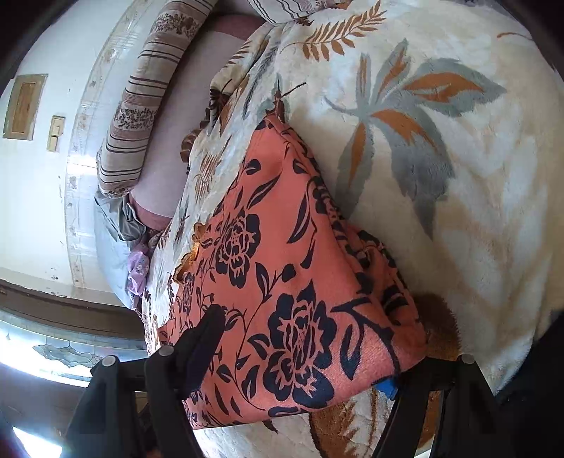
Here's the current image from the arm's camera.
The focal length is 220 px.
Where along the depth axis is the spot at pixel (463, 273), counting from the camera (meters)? Approx. 0.073 meters
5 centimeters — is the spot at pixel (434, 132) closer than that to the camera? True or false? False
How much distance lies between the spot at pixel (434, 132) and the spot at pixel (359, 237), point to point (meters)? Approx. 0.075 meters
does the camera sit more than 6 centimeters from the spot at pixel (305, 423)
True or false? True
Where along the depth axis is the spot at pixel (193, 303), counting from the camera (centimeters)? Approx. 27.2 centimeters
